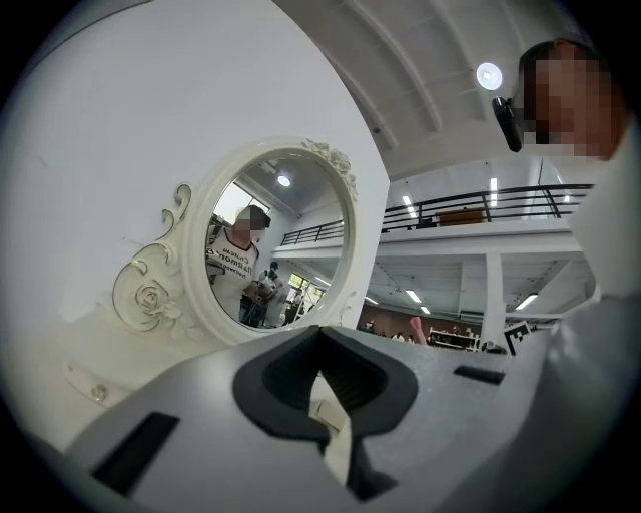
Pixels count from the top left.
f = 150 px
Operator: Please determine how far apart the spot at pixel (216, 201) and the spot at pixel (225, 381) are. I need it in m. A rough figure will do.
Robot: 0.32 m
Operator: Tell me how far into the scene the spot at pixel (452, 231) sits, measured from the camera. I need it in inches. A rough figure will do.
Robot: 75 in
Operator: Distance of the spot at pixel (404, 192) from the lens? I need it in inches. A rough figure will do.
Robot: 172 in
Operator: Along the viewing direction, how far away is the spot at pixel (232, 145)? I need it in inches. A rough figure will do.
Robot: 11 in
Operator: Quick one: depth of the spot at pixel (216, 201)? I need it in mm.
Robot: 264 mm
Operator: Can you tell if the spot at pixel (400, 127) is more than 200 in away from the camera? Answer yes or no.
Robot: No
